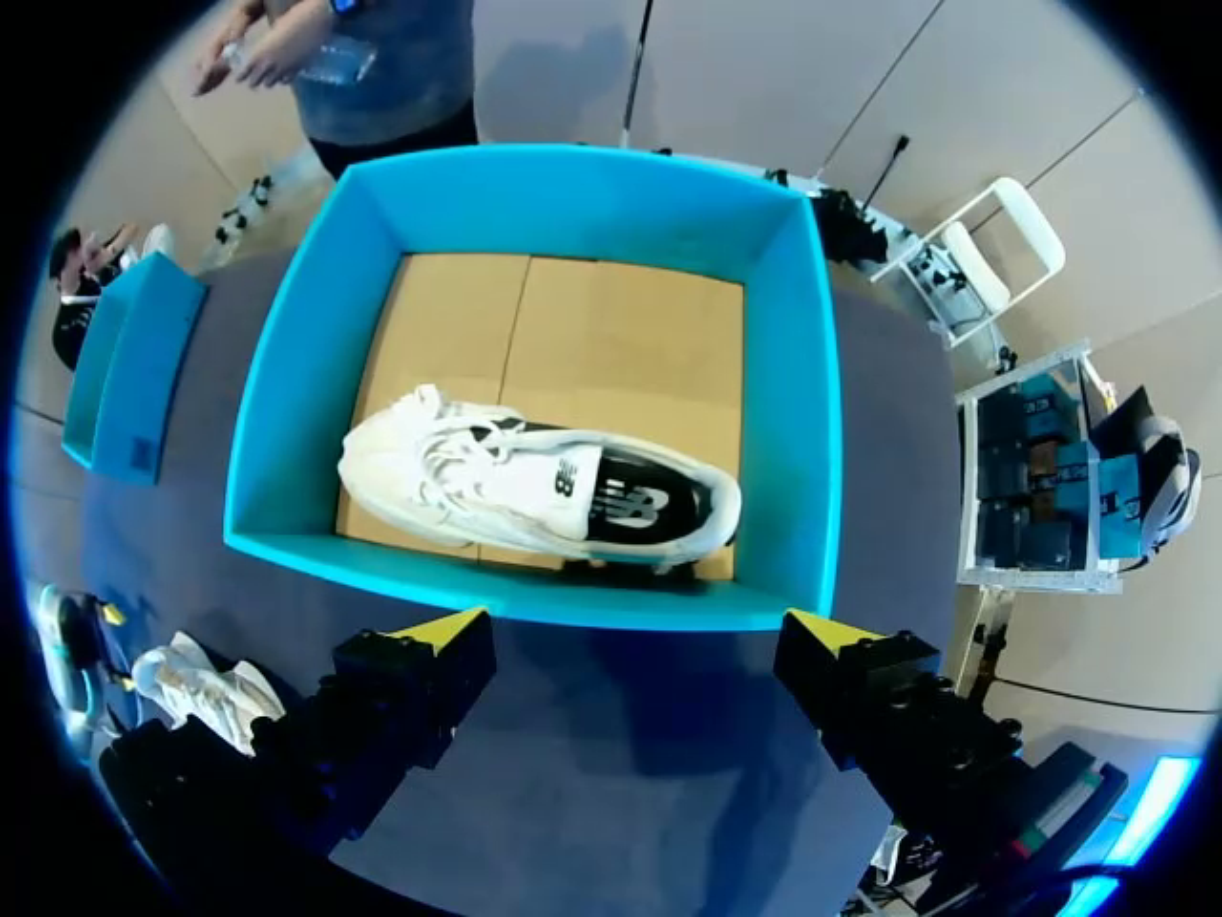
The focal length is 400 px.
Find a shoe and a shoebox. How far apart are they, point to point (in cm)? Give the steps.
Shoe: at (455, 472), depth ≈ 22.5 cm
Shoebox: at (646, 218), depth ≈ 28.7 cm
Difference across the image ≈ 24.0 cm
Depth difference = 28.7 - 22.5 = 6.2 cm
Distance = √(difference across the image² + depth difference²) = √(24.0² + 6.2²) = 24.8 cm
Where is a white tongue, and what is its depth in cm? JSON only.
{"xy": [541, 486], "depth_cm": 21.7}
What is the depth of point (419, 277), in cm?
32.2
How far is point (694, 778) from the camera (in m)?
0.297
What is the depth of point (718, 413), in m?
0.344
